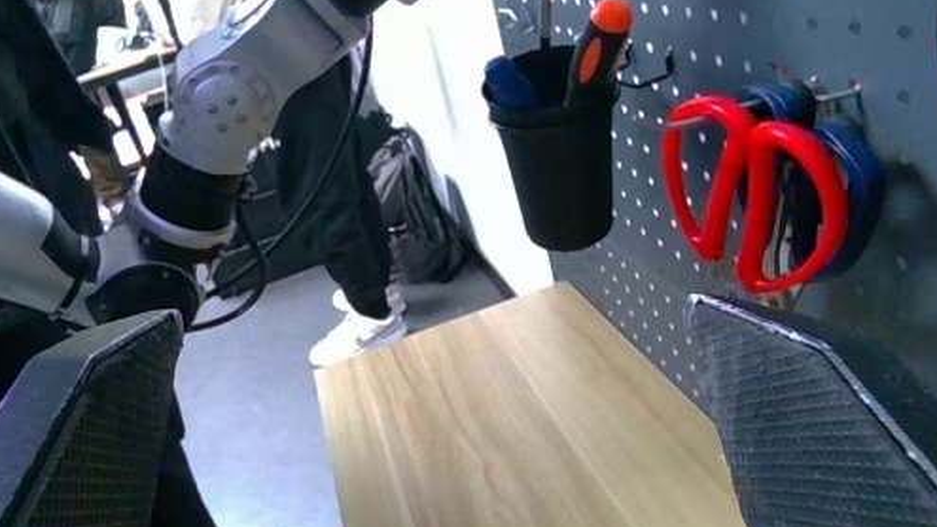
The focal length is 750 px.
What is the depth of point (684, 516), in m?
0.480
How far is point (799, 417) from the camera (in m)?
0.078
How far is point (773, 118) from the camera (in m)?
0.318
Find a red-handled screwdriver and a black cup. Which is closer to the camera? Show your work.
Red-handled screwdriver: at (602, 38), depth ≈ 38.8 cm
Black cup: at (557, 146), depth ≈ 43.4 cm
Comparison: 38.8 < 43.4
Closer: red-handled screwdriver
